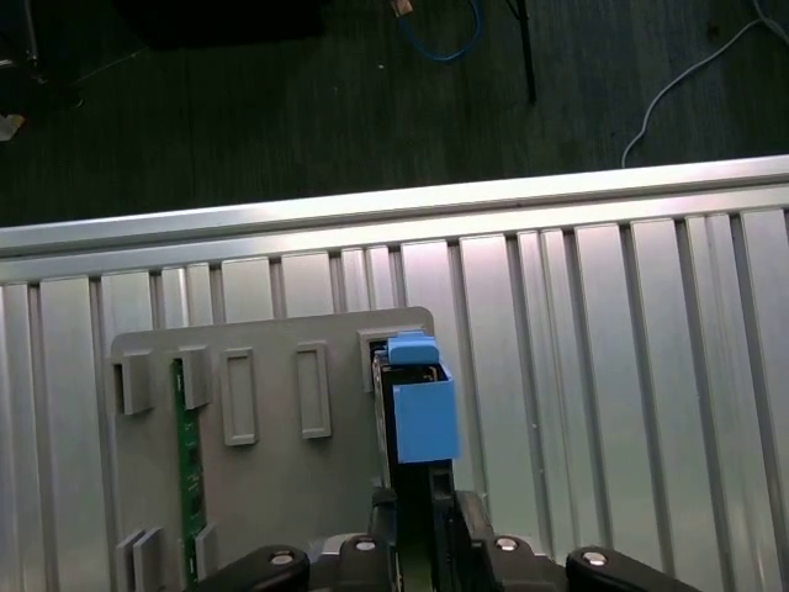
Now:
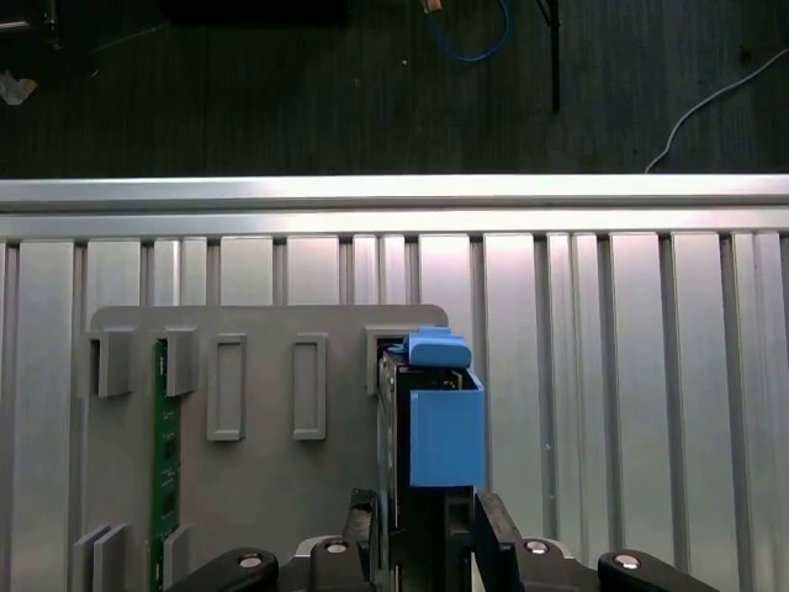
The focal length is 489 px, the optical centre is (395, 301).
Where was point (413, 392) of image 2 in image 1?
[395, 387]
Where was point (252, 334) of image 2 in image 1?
[257, 347]
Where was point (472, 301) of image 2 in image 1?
[454, 300]
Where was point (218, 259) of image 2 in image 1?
[221, 281]
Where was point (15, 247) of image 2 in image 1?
[35, 286]
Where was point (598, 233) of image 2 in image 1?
[564, 229]
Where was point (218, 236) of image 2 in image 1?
[219, 260]
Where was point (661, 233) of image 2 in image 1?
[621, 224]
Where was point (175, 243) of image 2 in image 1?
[180, 270]
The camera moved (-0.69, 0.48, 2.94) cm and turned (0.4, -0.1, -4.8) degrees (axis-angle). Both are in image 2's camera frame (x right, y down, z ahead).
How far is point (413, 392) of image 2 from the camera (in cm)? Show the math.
In image 1: (395, 387)
Lens distortion: small
Without the rotation = (395, 387) rotated by (-0.4, 0.1, 4.8) degrees = (389, 390)
Parallax in x = 389 - 413 = -24 px
Pixels from centre = 389 - 395 = -6 px
Depth = (focal length * move right - pixels from centre * move ahead) / parallax = (489 * (-0.69) - (-6) * 2.94) / (-24) = (-337.41 - (-17.64)) / (-24) = -319.77 / (-24) = 13.3 cm
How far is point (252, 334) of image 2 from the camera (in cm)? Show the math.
In image 1: (257, 347)
Lens distortion: small
Without the rotation = (257, 347) rotated by (-0.4, 0.1, 4.8) degrees = (254, 339)
Parallax in y = 339 - 334 = 5 px, too small to triangulate
Depth ~ 27.9 cm
